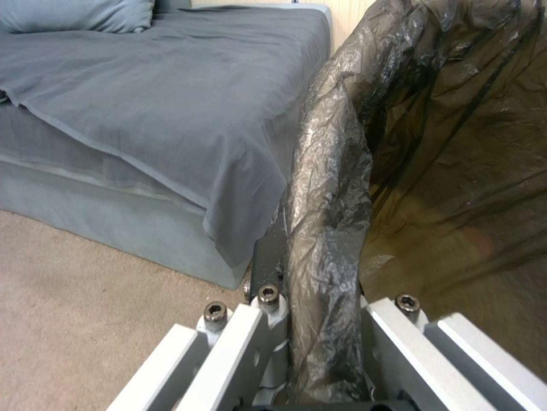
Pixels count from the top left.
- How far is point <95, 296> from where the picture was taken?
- About 23.2 inches.
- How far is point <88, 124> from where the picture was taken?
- About 17.3 inches.
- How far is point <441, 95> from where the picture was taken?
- About 6.7 inches.
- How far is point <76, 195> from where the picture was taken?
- About 24.3 inches.
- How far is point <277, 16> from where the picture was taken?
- About 32.7 inches.
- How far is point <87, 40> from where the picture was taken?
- About 30.0 inches.
